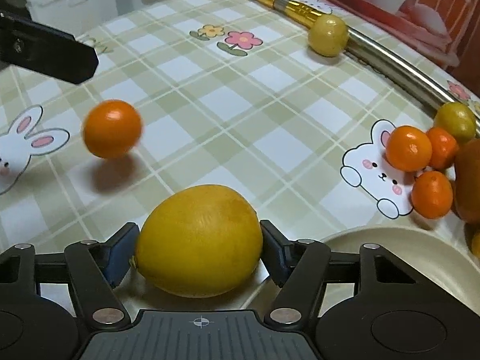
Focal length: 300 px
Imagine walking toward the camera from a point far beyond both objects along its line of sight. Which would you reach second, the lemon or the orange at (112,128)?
The lemon

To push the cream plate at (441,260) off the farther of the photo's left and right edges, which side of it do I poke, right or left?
Right

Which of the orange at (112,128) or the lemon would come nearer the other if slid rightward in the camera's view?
The orange

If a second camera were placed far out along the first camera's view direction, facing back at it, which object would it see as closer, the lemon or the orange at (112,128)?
The orange

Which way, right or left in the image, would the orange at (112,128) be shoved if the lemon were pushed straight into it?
Left

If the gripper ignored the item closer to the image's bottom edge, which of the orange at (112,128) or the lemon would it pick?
The orange

